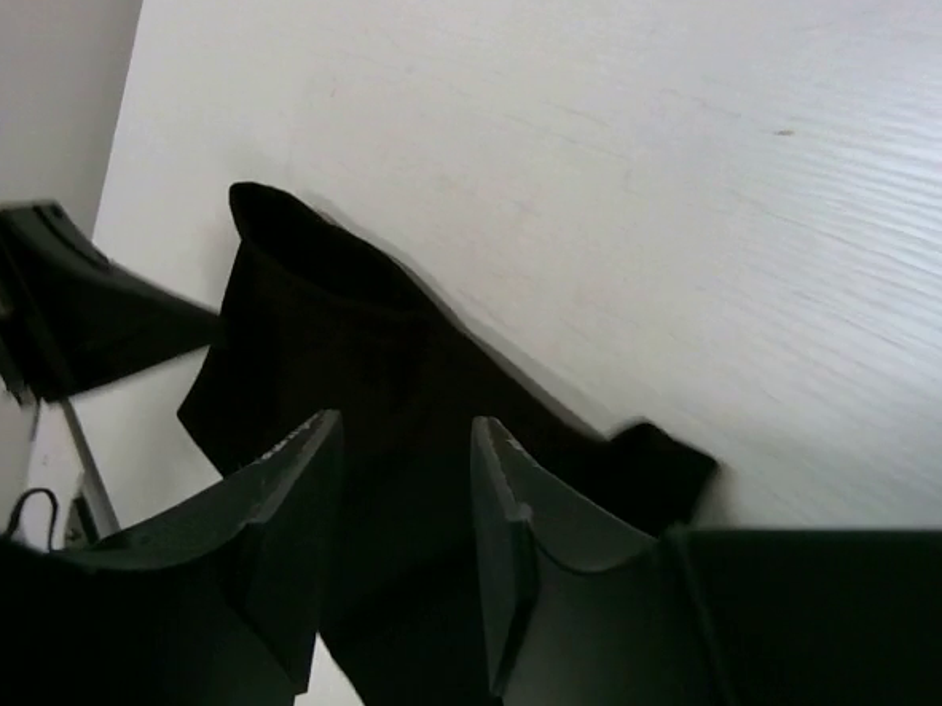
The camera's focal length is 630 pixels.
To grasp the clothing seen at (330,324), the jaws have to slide left.
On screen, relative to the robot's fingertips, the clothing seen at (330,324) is higher.
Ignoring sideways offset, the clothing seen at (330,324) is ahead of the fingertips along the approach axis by 0.149 meters.
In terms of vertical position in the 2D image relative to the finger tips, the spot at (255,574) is further down.
